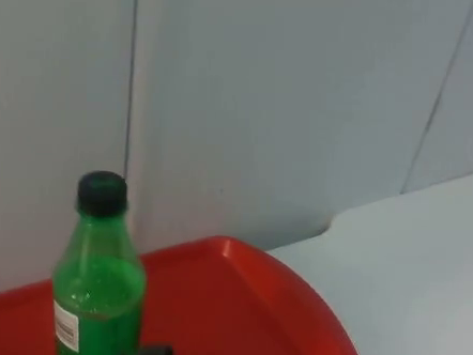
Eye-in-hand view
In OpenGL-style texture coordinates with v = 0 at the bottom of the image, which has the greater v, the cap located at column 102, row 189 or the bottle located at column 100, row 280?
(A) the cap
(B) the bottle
(A)
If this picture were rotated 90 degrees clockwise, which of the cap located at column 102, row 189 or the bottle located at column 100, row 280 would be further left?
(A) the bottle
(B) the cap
(A)
